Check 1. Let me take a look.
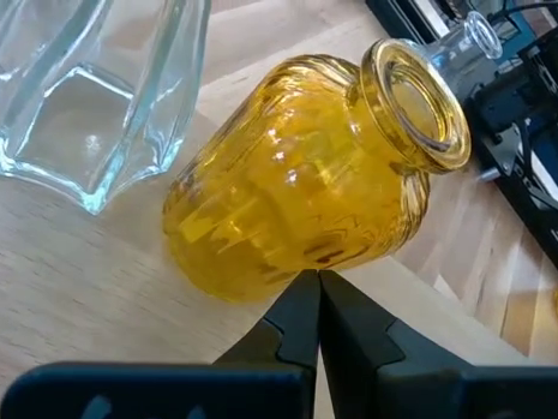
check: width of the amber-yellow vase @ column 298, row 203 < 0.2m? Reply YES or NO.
YES.
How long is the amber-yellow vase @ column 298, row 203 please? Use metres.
0.107m.
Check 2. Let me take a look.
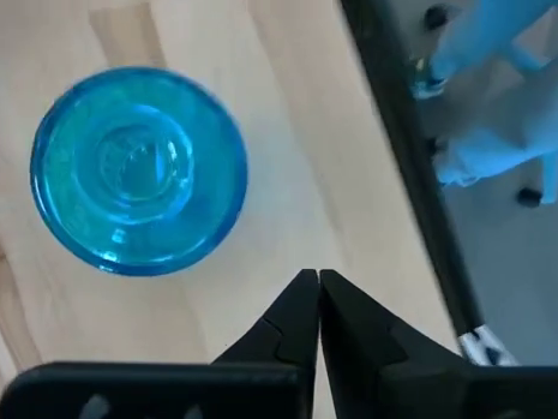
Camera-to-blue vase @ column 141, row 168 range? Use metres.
0.127m.
